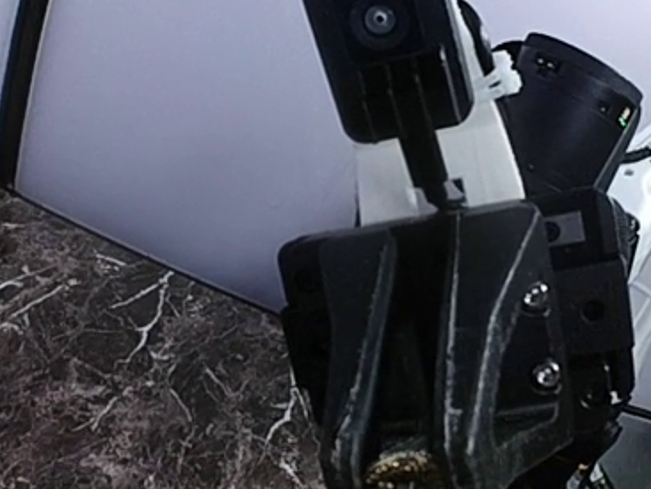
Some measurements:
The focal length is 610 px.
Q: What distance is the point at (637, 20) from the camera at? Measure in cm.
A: 57.5 centimetres
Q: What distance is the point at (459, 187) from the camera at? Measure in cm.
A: 17.8 centimetres
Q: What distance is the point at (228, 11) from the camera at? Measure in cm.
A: 67.6 centimetres
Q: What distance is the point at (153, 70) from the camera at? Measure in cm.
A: 72.3 centimetres
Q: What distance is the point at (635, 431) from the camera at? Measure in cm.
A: 71.6 centimetres
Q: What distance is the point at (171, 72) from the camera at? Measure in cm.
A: 71.9 centimetres
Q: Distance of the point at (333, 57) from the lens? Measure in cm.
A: 15.0 centimetres
